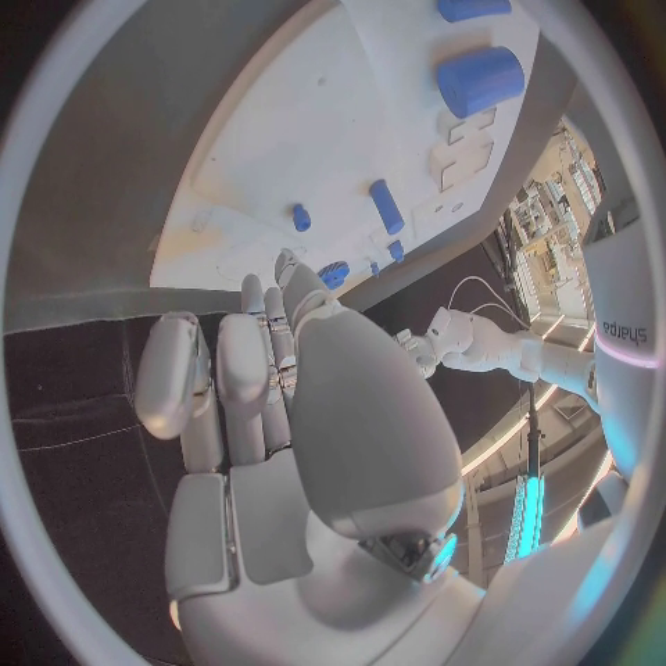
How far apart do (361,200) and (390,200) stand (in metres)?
0.045

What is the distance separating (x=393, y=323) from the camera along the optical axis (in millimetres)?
784

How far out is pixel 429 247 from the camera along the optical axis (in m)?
0.405

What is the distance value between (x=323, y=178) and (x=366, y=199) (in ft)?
0.209

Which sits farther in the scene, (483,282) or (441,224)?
(483,282)

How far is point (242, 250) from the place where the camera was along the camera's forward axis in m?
0.180

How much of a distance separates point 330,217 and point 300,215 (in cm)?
5.9

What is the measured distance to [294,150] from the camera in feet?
0.350

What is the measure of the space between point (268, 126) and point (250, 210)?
0.063 m

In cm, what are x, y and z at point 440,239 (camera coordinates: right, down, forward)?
(27.3, -17.8, 37.9)

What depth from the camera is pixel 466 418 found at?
2.628 ft

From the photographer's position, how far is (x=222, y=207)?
123 millimetres

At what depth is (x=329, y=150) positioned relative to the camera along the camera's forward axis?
0.379ft

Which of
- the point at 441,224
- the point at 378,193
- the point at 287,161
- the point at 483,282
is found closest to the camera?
the point at 287,161

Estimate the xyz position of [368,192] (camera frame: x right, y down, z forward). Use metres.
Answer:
(0.044, -0.116, 0.171)

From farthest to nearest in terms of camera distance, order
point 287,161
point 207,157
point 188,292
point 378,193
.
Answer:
point 188,292, point 378,193, point 287,161, point 207,157

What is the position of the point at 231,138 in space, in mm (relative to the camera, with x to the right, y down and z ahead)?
(-56, -92, 80)

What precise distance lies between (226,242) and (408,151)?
0.185 meters

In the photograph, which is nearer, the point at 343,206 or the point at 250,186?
the point at 250,186

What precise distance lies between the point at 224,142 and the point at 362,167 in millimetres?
113

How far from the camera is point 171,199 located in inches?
3.63

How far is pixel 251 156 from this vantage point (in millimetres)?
97
